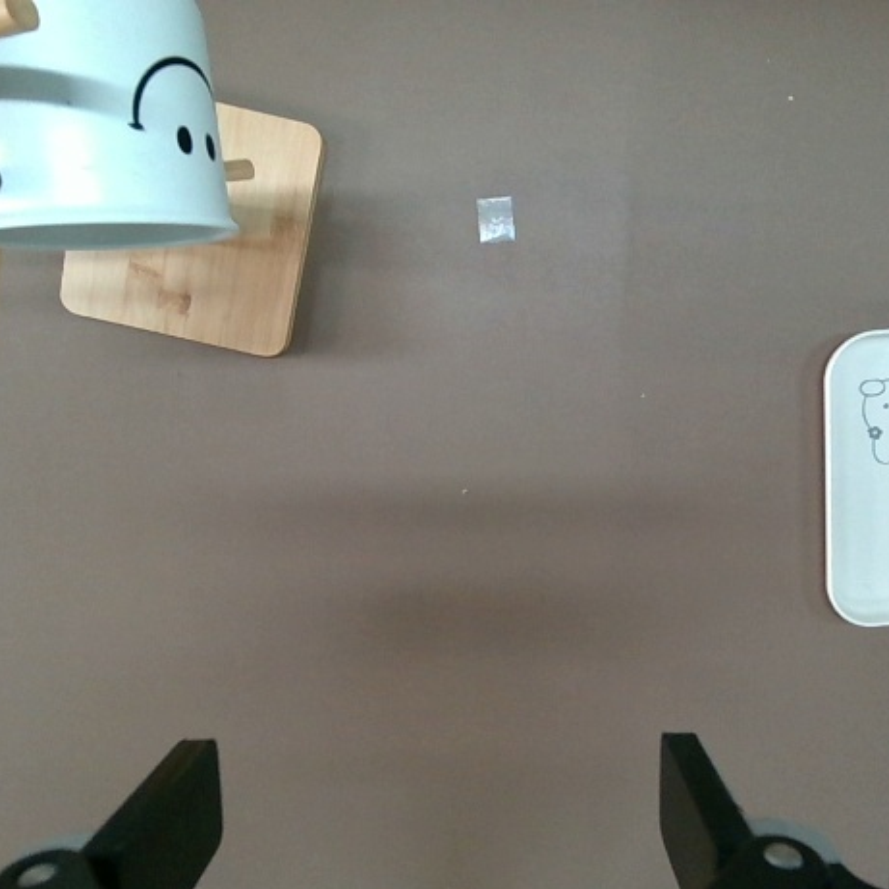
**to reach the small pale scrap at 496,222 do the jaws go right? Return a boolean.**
true

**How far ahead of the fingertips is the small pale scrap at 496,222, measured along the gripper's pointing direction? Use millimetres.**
373 millimetres

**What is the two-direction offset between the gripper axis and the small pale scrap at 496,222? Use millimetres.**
right 13 millimetres and up 203 millimetres

